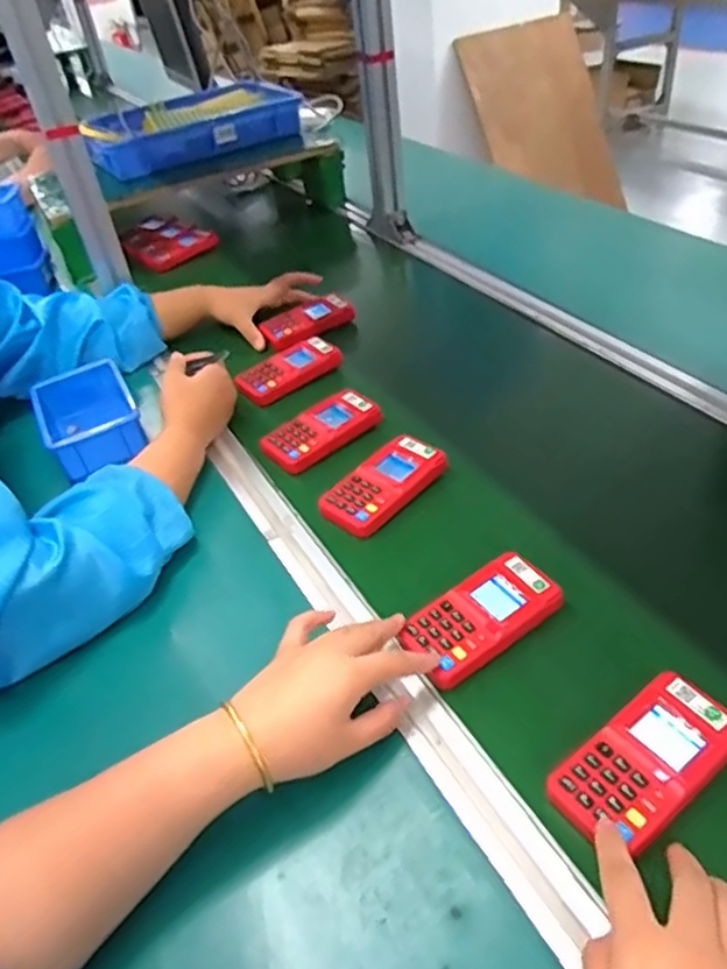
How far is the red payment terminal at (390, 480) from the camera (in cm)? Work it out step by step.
Endpoints: (334, 525), (432, 446)
True size ~ 11.7 cm
Size in pixels = sqrt((432 - 334)**2 + (525 - 446)**2) = 126 px
Focal length ~ 720 px
Distance = focal length * true size / size in pixels = 720 * 11.7 / 126 = 66.9 cm
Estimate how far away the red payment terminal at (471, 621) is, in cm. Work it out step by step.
Endpoints: (427, 676), (557, 584)
True size ~ 12.0 cm
Size in pixels = sqrt((557 - 427)**2 + (676 - 584)**2) = 159 px
Distance = focal length * true size / size in pixels = 720 * 12.0 / 159 = 54.3 cm
